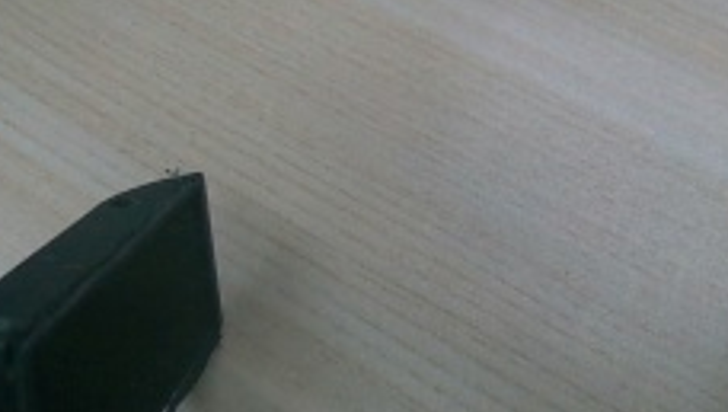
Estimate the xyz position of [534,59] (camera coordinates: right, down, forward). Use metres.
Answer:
(0.030, -0.026, 0.118)

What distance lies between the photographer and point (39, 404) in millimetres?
60

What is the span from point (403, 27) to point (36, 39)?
6.6 cm

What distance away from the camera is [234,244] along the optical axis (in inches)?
4.43

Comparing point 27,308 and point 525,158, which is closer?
point 27,308

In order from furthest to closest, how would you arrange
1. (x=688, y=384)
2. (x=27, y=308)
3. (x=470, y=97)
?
1. (x=470, y=97)
2. (x=688, y=384)
3. (x=27, y=308)

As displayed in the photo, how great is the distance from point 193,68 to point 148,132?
14 millimetres

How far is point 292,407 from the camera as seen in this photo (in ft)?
0.333

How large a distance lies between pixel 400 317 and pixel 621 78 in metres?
0.055

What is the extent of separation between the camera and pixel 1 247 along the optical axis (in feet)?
0.386

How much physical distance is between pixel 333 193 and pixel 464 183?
2.1 cm

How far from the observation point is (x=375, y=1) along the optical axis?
0.127 meters

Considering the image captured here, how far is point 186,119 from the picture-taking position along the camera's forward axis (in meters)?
0.122

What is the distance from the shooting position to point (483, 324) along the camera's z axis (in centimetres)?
10.1

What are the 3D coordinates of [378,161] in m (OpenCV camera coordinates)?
(0.003, -0.007, 0.114)

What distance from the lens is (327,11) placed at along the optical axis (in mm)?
128

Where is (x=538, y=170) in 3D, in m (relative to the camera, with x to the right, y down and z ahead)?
(0.028, -0.006, 0.110)

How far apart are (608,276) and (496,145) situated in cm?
2.8

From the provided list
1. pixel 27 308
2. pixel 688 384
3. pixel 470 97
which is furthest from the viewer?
pixel 470 97

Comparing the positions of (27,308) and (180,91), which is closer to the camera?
(27,308)

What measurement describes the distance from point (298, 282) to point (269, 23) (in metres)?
0.049

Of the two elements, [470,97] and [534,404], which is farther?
[470,97]

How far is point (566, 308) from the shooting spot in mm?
100
